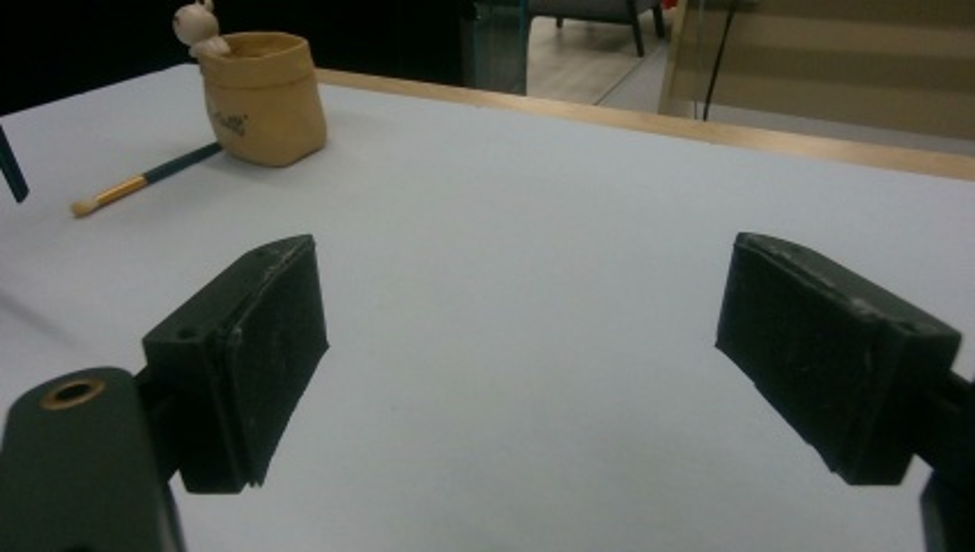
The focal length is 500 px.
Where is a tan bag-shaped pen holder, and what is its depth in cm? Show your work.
Position in the image: (265, 111)
Opposite edges: (207, 109), (315, 88)
Apparent span = sqrt((315 - 207)^2 + (109 - 88)^2) = 110 px
True span: about 7.8 cm
Depth = focal length * true span / apparent span = 500 * 7.8 / 110 = 35.5 cm
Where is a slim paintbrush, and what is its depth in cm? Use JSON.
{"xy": [83, 208], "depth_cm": 31.3}
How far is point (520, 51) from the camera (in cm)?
205.2
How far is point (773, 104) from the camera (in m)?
1.39
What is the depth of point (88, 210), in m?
0.32
